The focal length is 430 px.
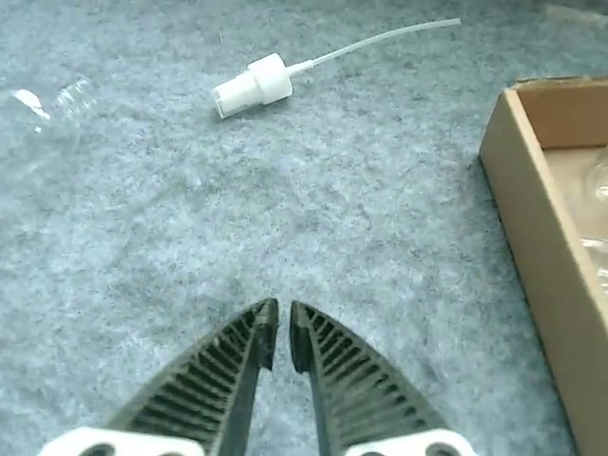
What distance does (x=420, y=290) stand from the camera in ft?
0.597

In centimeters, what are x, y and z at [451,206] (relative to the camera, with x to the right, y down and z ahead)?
(6.5, -1.0, 20.4)

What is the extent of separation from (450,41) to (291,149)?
13.0 cm

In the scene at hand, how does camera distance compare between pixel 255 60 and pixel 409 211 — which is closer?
pixel 409 211

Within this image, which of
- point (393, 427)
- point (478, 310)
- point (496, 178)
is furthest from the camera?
point (496, 178)

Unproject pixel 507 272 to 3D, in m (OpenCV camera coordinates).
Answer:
(0.083, 0.019, 0.186)

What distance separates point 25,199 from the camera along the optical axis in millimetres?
210

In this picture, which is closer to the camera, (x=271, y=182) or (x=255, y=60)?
(x=271, y=182)

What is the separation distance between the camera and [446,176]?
213mm

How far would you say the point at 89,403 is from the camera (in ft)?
0.528

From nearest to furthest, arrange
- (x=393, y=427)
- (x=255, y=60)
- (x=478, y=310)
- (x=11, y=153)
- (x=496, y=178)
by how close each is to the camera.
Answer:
(x=393, y=427), (x=478, y=310), (x=496, y=178), (x=11, y=153), (x=255, y=60)

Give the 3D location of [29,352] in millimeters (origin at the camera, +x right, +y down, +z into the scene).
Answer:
(-113, 50, 170)

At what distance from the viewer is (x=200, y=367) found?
0.091 m

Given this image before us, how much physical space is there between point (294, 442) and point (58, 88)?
233 mm

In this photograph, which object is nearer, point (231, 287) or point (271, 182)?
point (231, 287)

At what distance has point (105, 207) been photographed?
20.6 centimetres

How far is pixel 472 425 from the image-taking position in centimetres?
15.5

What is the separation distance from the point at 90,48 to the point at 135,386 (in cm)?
21.4

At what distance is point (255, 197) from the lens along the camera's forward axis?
208mm

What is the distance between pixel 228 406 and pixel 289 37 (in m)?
0.244

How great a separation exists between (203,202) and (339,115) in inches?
3.49

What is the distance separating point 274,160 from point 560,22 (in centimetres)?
21.1

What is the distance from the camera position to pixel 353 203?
205mm
